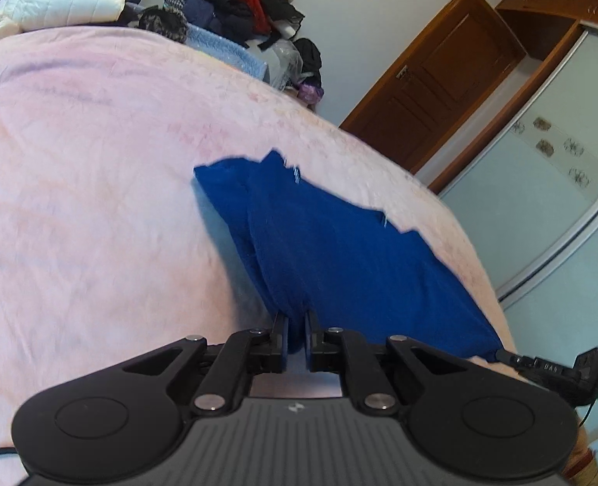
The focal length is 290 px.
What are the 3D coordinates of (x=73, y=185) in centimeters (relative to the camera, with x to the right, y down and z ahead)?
(-19.0, -4.9, 18.6)

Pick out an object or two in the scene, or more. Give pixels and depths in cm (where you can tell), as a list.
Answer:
- wooden door (434, 79): 206.1 cm
- small blue knit garment (337, 253)
- wardrobe (550, 175)
- pink bed cover (104, 164): 22.0 cm

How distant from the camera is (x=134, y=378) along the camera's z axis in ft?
0.196

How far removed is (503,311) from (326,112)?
209.8 cm

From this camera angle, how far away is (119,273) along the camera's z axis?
0.177 meters

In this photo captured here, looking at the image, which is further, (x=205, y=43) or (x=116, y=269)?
(x=205, y=43)

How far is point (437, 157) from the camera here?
8.298ft

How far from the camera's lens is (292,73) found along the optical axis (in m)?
1.745

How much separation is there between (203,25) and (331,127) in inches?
44.92

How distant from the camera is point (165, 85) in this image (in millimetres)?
372

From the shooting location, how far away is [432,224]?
2.302 feet

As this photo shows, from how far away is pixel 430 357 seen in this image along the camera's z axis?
0.077m

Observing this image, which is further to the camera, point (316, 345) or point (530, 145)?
point (530, 145)

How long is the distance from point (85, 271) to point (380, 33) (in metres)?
2.549

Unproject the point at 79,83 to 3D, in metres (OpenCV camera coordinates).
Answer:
(-0.290, -0.213, 0.254)

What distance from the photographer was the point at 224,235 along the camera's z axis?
0.264 meters

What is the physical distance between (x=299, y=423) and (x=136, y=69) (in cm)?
50.6

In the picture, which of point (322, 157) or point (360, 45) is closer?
point (322, 157)
